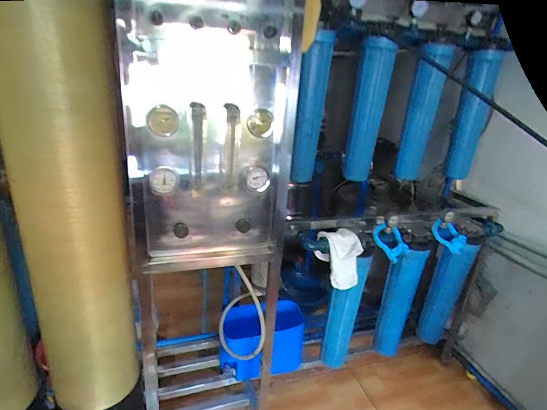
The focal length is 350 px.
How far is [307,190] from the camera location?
224.8 cm

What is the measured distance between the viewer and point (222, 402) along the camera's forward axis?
134.7 centimetres

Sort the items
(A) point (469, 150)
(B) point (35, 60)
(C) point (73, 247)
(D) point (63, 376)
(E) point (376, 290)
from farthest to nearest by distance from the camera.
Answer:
(E) point (376, 290) > (A) point (469, 150) > (D) point (63, 376) > (C) point (73, 247) > (B) point (35, 60)

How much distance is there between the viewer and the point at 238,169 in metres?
0.89

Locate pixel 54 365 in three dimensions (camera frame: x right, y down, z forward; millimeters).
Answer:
(-634, 463, 1001)

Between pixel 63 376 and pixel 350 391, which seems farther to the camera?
pixel 350 391

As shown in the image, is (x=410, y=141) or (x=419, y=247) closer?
(x=419, y=247)

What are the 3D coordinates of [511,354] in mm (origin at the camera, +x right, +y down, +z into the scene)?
(1169, 731, 1699)

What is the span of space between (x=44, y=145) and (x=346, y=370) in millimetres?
1665

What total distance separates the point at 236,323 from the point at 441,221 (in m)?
0.94

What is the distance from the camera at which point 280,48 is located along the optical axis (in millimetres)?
825

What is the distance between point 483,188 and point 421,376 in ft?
3.42

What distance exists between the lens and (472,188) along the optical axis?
1.85 metres

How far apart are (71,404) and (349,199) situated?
1637 mm

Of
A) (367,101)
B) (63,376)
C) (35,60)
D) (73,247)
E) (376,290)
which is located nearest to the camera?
(35,60)

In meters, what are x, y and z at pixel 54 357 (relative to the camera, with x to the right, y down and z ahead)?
(-0.631, 0.439, 0.997)

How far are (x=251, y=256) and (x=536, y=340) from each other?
5.011ft

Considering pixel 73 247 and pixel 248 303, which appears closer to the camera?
pixel 73 247

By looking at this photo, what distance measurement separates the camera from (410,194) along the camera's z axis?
6.334 feet

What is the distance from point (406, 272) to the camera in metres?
1.37

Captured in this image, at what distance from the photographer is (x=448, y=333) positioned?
190.7 cm

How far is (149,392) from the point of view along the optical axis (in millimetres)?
1233

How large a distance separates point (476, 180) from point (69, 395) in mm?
2000
